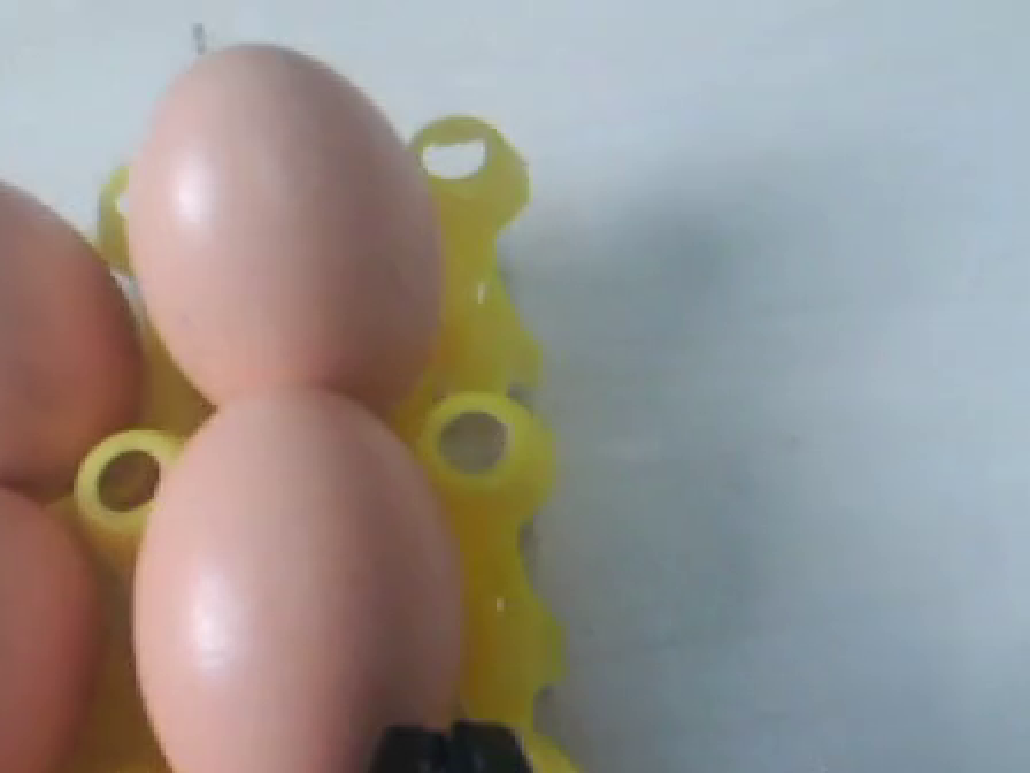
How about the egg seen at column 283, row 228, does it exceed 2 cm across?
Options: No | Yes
Yes
